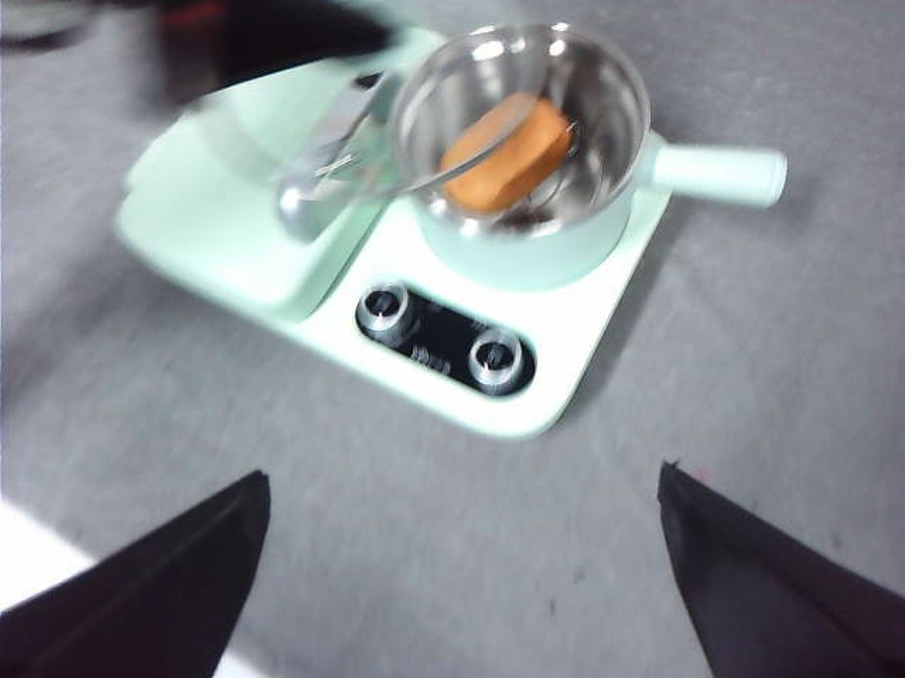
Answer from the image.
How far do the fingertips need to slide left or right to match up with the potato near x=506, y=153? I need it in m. 0.025 meters right
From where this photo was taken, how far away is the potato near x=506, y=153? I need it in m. 0.378 meters
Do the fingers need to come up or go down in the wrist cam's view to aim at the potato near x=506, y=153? Up
